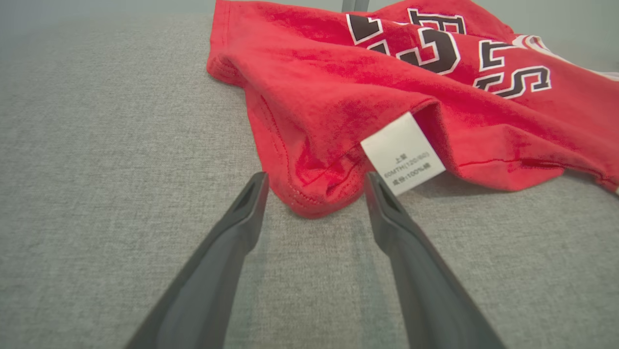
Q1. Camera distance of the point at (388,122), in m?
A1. 0.110 m

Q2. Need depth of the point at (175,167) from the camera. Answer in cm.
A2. 13.8 cm

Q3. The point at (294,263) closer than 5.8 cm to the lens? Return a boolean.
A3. False

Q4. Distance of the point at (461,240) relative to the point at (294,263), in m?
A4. 0.087 m

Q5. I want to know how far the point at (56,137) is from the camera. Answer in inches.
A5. 5.7 in

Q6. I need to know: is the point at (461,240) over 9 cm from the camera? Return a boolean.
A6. True

